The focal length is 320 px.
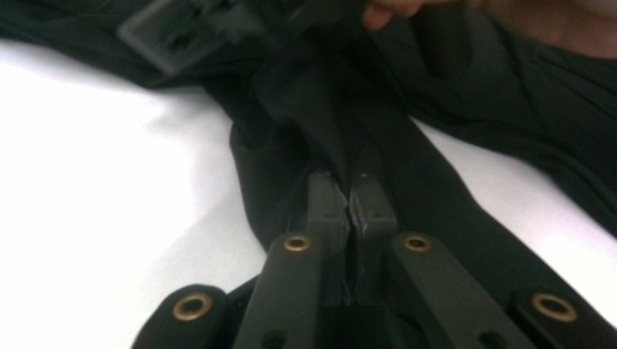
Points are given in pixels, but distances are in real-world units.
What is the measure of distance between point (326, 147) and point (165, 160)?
84 mm

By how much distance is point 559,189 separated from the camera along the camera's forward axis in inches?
6.84

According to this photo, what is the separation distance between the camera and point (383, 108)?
17.2cm

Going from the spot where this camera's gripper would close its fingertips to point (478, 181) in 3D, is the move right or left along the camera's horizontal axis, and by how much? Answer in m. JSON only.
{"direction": "right", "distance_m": 0.080}

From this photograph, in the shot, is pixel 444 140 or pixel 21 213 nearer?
pixel 21 213

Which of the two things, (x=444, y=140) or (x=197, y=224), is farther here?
(x=444, y=140)

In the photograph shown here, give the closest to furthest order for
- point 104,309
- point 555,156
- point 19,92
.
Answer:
1. point 104,309
2. point 19,92
3. point 555,156

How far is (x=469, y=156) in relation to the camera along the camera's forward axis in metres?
0.174

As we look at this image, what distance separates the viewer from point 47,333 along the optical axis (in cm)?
10.7

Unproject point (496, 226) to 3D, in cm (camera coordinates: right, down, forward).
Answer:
(8.2, 2.2, 13.7)

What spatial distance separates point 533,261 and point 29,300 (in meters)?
0.189

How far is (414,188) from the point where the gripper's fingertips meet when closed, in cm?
4.9

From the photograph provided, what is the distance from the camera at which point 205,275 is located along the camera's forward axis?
0.124 meters

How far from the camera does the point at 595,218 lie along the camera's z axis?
16.7cm

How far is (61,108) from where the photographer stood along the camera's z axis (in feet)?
0.488

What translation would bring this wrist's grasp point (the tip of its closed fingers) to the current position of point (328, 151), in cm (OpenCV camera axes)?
(-0.3, -1.5, -1.3)

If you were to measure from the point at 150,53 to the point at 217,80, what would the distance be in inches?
2.62

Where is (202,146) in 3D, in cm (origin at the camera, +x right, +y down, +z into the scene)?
(-5.1, -1.4, 15.1)

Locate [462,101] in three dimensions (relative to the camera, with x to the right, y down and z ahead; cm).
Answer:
(8.9, -4.3, 18.4)

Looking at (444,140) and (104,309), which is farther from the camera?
(444,140)

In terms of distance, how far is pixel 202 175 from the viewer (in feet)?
0.472

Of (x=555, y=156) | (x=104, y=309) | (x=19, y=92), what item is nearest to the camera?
(x=104, y=309)

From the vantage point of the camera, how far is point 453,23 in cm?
15.4

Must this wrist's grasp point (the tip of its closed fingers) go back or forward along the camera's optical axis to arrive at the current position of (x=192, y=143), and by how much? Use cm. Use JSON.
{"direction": "forward", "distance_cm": 3.8}

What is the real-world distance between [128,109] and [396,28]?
16.8cm

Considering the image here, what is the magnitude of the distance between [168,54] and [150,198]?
65 mm

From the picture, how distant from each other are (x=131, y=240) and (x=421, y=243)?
0.364 feet
